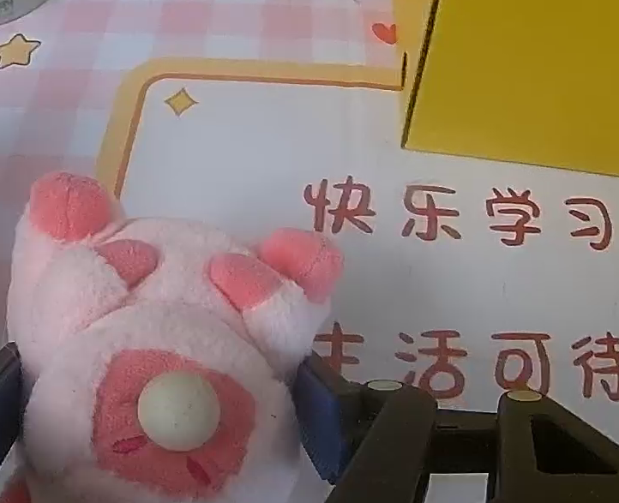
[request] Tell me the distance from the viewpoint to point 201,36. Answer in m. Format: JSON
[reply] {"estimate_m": 0.300}
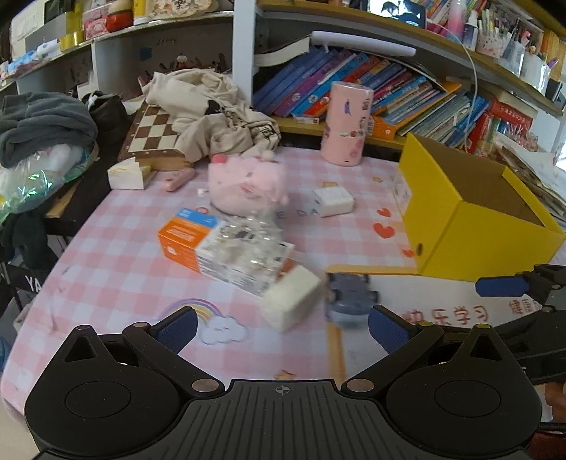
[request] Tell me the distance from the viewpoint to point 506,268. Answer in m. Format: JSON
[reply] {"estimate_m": 0.276}
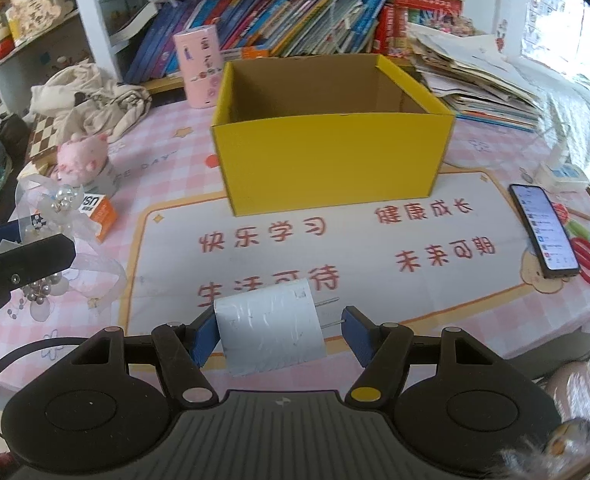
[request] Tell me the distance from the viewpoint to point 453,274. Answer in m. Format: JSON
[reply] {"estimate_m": 0.265}
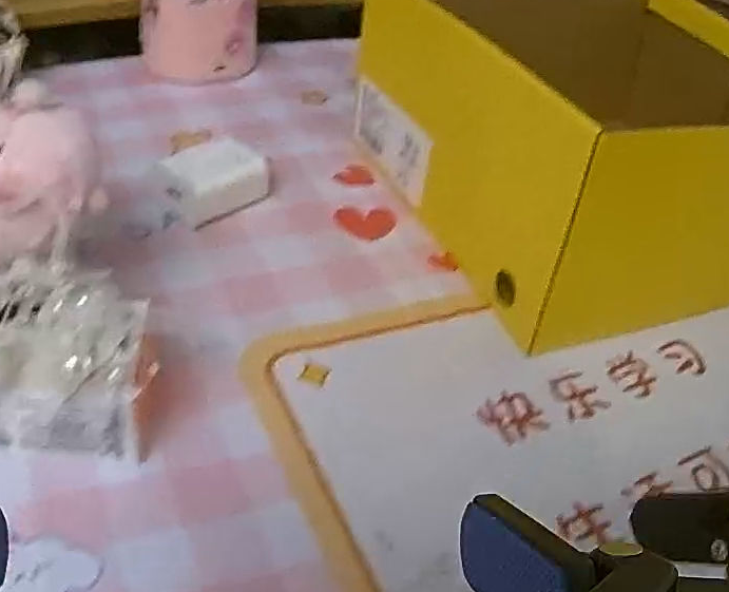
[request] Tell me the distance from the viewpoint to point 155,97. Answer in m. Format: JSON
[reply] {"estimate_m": 0.527}
